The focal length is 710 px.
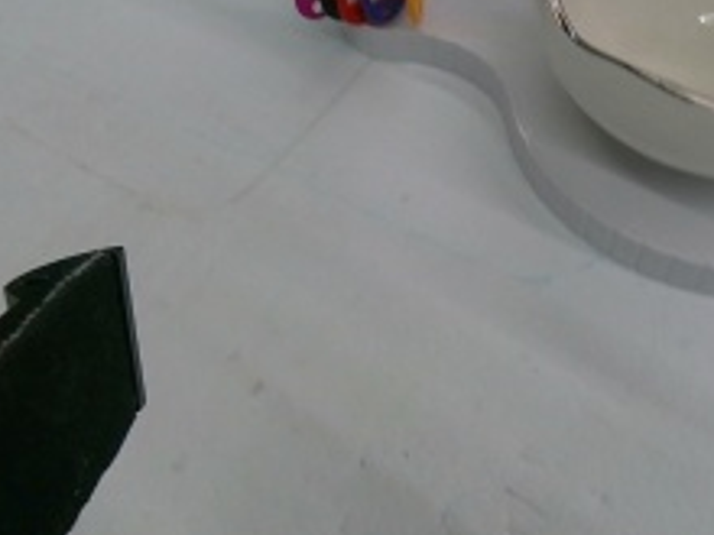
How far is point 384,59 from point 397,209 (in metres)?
0.083

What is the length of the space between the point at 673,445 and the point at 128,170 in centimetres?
22.5

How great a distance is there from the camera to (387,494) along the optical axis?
0.205 m

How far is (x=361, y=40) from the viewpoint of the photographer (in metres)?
0.308

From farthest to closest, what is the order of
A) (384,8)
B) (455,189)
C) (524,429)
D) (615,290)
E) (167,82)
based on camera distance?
(167,82)
(384,8)
(455,189)
(615,290)
(524,429)

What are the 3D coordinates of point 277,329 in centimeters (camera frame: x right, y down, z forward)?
(-2.6, 2.1, 24.1)

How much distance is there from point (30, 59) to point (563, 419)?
29.2 centimetres

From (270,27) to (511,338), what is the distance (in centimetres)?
19.3

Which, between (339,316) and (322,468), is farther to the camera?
(339,316)

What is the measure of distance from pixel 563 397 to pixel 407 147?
11.6 cm

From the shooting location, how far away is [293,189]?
274mm

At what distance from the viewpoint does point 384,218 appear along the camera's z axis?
0.852 ft

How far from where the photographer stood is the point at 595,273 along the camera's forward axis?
0.235 meters

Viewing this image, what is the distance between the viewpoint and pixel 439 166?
27.0 cm

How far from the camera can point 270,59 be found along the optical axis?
318 millimetres

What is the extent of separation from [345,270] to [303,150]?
6.2 centimetres

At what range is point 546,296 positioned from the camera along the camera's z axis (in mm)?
233

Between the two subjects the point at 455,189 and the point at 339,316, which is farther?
the point at 455,189

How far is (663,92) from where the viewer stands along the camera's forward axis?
182mm

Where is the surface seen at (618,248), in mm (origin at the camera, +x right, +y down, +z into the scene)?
(88, -7, 232)

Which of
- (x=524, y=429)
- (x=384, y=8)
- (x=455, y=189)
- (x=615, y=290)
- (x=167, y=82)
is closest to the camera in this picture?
(x=524, y=429)

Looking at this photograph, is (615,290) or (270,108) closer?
(615,290)

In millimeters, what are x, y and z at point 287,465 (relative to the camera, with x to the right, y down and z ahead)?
(-20, 59, 214)
